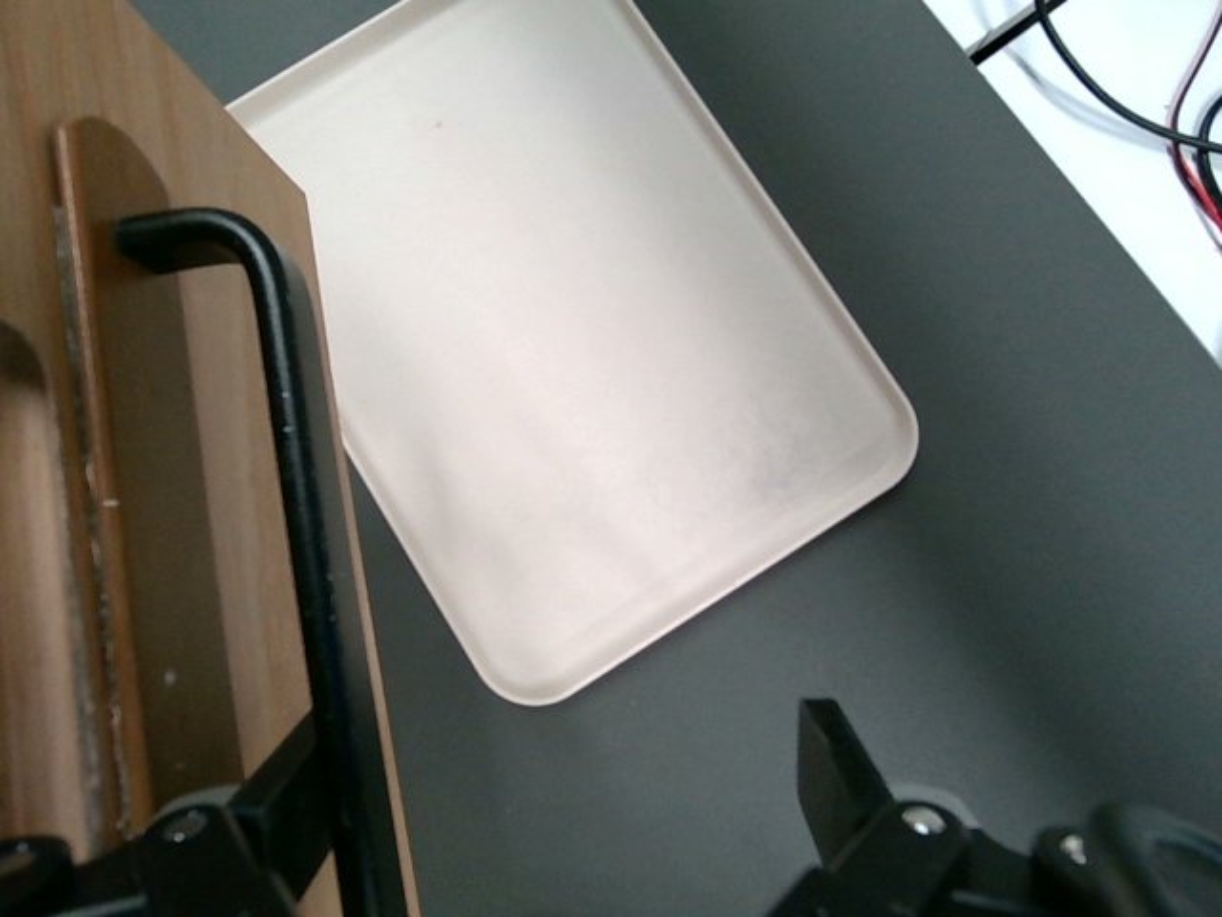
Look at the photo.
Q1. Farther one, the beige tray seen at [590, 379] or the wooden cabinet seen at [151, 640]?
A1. It's the beige tray.

